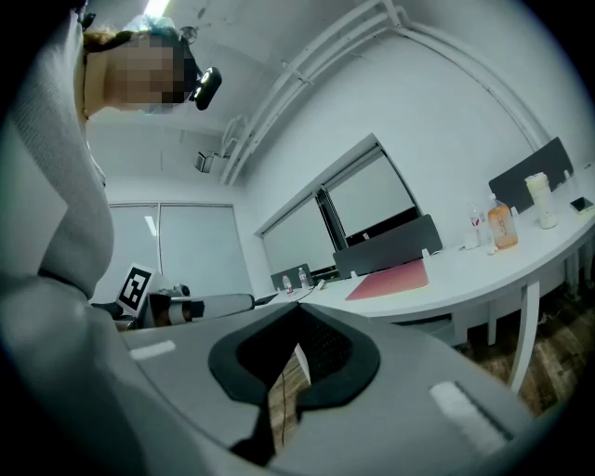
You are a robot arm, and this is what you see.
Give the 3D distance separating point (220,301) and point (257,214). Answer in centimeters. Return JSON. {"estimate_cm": 215}
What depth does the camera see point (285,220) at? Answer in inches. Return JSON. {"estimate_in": 74}
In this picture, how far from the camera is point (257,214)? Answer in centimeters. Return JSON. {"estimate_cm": 216}
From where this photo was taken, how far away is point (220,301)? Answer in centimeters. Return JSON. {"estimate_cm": 13}
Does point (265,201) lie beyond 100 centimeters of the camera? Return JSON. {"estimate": true}
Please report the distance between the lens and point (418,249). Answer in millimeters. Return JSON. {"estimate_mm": 722}
